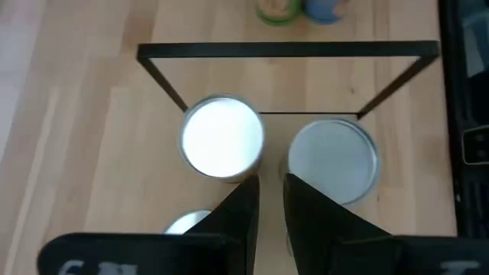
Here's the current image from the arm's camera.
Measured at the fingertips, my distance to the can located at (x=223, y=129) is 9.3 centimeters.
